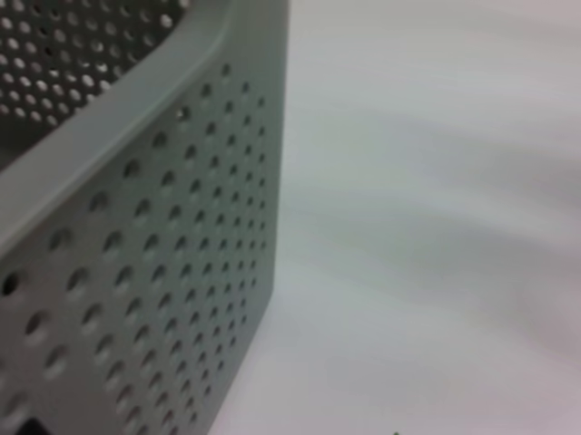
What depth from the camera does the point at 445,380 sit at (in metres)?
0.23

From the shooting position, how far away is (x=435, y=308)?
0.848 feet

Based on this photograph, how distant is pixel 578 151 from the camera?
1.137ft

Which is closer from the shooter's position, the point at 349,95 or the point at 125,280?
the point at 125,280

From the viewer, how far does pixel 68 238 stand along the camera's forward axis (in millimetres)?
92

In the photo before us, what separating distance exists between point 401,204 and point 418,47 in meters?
0.19

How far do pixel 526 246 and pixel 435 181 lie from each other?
6.2cm

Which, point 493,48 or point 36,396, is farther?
point 493,48

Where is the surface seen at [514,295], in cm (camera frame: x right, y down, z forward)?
(10.9, 3.6, 26.5)

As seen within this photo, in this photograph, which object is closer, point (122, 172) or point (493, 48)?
point (122, 172)

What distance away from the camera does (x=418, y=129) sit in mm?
361

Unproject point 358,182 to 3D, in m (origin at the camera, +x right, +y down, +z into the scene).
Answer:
(0.043, -0.022, 0.322)

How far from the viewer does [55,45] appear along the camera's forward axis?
25.6 centimetres

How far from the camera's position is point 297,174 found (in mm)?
326

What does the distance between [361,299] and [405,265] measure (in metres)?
0.03

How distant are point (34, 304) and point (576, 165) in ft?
1.09

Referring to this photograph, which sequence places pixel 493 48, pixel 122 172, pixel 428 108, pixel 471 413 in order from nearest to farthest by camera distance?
1. pixel 122 172
2. pixel 471 413
3. pixel 428 108
4. pixel 493 48

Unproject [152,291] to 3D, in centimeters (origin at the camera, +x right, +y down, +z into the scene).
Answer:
(-3.0, 1.6, 12.5)

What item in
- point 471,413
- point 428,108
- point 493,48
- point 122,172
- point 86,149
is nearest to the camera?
point 86,149

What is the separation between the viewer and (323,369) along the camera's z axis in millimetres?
235

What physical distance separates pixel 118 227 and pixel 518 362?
197mm

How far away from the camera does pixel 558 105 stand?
38.4 centimetres

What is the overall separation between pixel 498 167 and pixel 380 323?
143 millimetres
